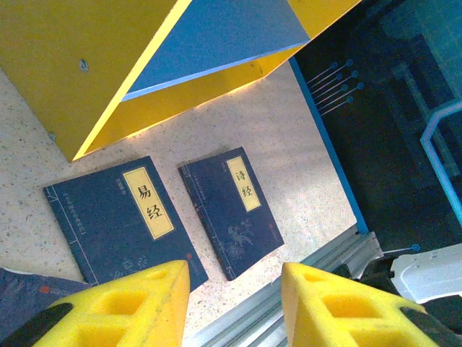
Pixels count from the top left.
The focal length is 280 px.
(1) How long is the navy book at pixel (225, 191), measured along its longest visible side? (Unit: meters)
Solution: 0.181
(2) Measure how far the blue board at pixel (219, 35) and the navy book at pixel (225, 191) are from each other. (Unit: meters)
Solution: 0.228
